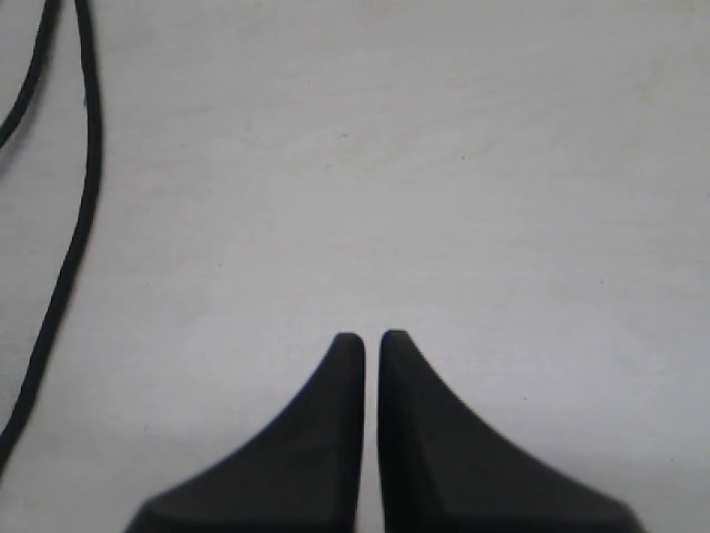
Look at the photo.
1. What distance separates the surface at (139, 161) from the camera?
around 11.1 in
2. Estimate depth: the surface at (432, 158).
around 10.3 in
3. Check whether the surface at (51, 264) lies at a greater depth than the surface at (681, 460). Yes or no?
yes
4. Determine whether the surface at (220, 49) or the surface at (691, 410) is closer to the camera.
the surface at (691, 410)
